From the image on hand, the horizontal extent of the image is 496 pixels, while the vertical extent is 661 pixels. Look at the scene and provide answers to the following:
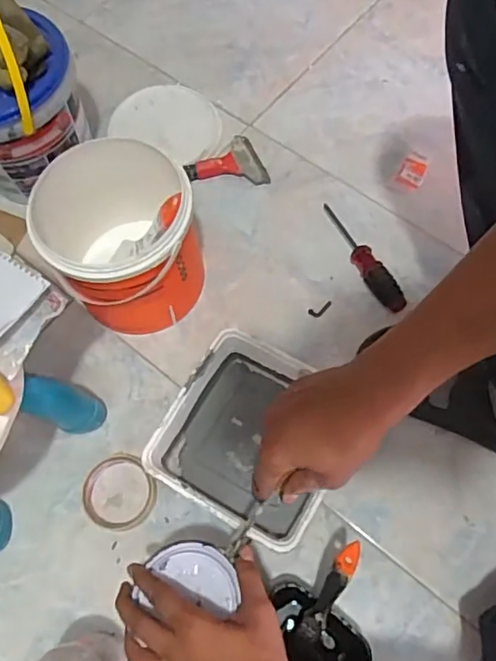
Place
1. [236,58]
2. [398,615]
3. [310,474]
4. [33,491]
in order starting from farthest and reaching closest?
[236,58], [33,491], [398,615], [310,474]

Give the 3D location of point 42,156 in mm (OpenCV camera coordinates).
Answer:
(-278, -236, 755)

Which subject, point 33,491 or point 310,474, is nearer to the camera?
point 310,474

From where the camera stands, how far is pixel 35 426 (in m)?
0.700

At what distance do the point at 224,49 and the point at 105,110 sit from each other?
22.9cm

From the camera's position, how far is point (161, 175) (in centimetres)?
71.5

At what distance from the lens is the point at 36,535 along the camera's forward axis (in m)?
0.665

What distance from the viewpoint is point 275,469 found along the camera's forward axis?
45.2cm

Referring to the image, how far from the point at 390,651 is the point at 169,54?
93.1 centimetres

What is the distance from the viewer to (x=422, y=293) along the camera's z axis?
0.762m

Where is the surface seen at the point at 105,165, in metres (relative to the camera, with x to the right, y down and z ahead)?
(-0.171, -0.198, 0.669)

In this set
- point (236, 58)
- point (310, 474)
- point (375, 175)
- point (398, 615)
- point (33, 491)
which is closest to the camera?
point (310, 474)

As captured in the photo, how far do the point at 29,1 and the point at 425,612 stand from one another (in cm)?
120.3

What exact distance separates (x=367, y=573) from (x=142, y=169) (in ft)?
1.799

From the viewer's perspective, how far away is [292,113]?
892 mm

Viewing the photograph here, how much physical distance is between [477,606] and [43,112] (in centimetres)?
77.4

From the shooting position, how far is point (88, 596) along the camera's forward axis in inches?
25.00

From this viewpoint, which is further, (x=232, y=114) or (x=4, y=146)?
(x=232, y=114)

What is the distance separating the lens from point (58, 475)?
27.05 inches

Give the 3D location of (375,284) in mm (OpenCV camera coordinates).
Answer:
(169, -61, 737)

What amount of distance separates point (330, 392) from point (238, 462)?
293 millimetres

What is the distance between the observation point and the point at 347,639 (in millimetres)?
567

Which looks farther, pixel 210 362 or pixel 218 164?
pixel 218 164
